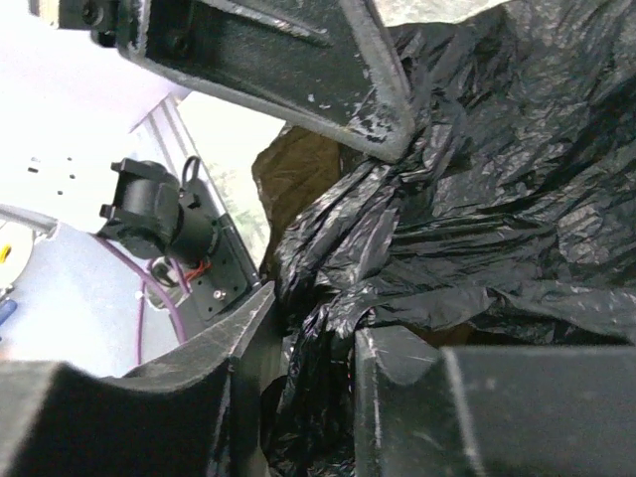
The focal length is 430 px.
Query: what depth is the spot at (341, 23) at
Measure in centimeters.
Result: 11.4 cm.
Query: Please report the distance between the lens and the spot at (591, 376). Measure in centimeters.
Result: 3.2 cm.
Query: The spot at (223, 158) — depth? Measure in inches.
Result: 23.4 in.
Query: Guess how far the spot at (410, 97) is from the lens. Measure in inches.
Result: 4.8 in.
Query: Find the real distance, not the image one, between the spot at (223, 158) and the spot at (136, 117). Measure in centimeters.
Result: 22.3 cm.
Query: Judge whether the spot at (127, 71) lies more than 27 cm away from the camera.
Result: Yes.
